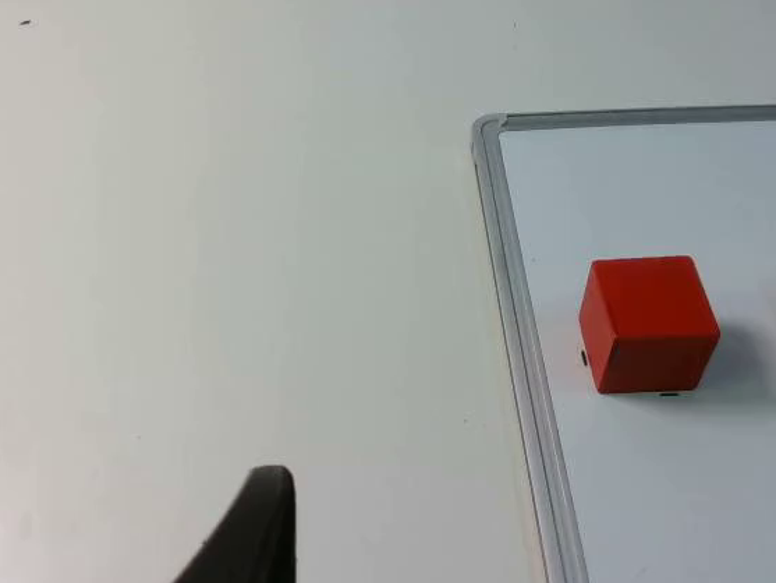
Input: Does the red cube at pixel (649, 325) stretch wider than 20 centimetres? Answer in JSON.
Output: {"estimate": false}
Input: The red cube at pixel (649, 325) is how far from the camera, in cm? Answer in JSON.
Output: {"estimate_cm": 40.7}
